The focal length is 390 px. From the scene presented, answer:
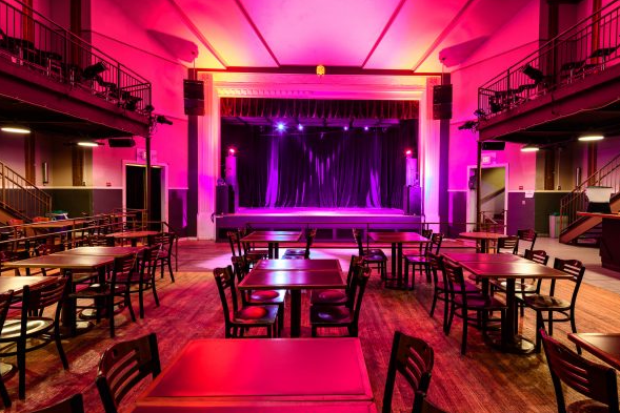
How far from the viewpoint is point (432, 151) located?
1166 centimetres

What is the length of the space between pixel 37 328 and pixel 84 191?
784 cm

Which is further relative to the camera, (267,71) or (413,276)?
(267,71)

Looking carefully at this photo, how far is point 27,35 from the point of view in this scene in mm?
8856

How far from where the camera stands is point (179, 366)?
1.68 m

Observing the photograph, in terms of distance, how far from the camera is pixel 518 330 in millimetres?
4081

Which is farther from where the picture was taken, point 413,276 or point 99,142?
point 99,142

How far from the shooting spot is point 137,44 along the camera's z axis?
411 inches

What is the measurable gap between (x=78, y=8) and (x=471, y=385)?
35.1ft

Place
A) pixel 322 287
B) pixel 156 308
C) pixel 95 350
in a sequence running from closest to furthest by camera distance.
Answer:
pixel 322 287 → pixel 95 350 → pixel 156 308

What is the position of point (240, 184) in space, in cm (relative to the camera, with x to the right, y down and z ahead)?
(-285, -93, 1659)

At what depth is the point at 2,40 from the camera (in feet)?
23.6

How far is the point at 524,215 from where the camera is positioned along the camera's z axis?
34.9ft

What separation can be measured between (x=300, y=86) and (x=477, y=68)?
515 cm

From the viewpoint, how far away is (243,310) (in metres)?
3.50

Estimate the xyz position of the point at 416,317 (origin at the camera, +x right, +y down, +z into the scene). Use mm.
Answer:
(1258, 1308, 4533)

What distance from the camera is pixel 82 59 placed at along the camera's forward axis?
9176 millimetres

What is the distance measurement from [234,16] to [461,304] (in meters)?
8.09

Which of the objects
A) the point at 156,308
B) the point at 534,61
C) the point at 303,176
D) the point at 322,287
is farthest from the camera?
the point at 303,176

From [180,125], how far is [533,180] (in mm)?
10221

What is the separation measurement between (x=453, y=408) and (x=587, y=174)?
10.5m

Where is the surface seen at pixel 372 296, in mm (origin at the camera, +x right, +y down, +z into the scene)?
(886, 1269, 5455)

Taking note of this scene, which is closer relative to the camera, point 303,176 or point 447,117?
point 447,117
